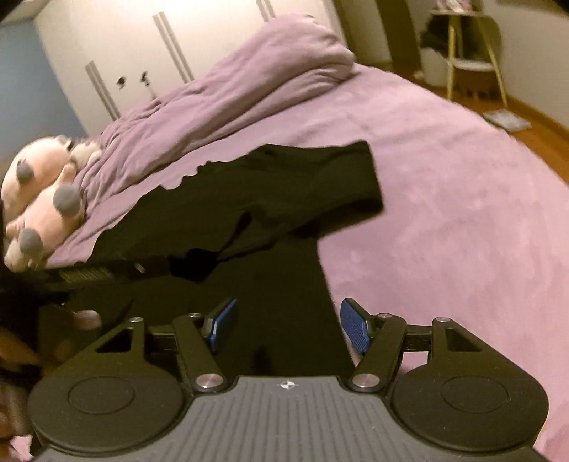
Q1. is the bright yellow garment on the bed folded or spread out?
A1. the garment on the bed is actually dark, nearly black, and it's spread out with part of it folded over.

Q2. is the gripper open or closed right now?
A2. it's open, with a wide gap between the two fingers.

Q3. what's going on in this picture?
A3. a black gripper is over a bed with pinkish-purple bedding, where a dark piece of clothing is spread out and partly folded, with plush toys off to the left.

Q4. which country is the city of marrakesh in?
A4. marrakesh is in morocco.

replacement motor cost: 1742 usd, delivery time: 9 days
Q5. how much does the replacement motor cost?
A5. the replacement motor costs 1742 usd.

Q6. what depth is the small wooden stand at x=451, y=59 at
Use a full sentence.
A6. From the viewpoint of this photo, the small wooden stand at x=451, y=59 is 1.269 m away.

